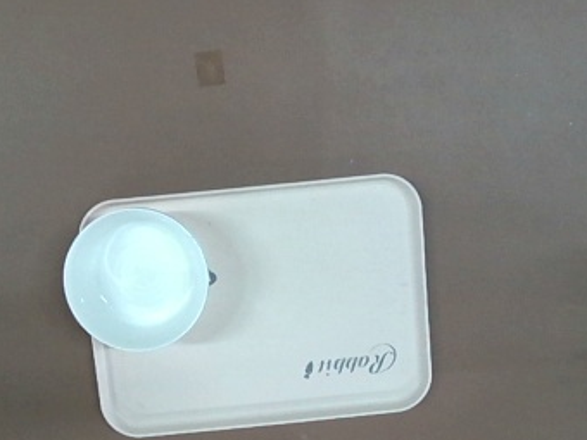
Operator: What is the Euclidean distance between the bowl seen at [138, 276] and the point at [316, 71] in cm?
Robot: 23.9 cm
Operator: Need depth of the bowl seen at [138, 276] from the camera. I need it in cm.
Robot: 58.2 cm
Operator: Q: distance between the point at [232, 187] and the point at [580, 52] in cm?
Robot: 33.1 cm
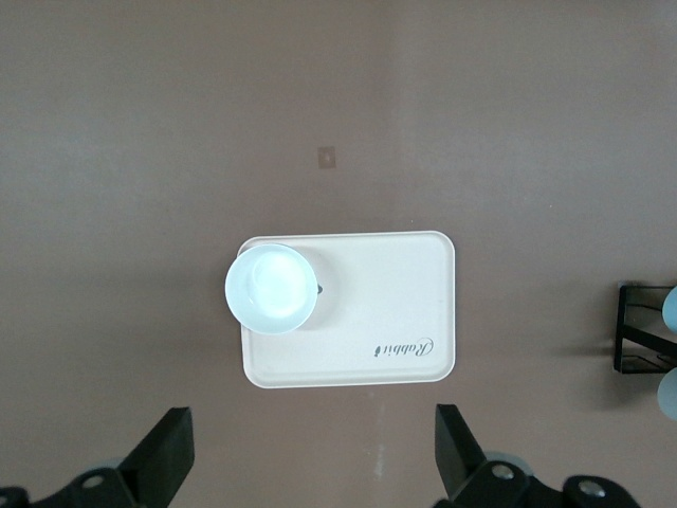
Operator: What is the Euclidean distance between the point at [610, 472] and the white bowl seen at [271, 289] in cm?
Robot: 59.1 cm
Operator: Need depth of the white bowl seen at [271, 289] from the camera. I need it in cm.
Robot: 57.1 cm
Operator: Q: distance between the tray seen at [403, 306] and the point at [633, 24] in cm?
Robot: 49.8 cm
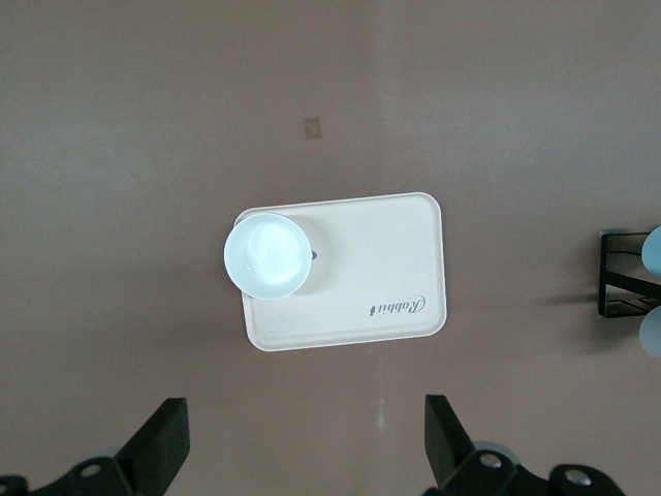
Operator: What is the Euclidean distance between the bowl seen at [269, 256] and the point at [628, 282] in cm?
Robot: 51.5 cm
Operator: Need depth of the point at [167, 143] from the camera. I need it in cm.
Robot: 57.7 cm
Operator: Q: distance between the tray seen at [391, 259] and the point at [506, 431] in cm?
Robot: 34.7 cm
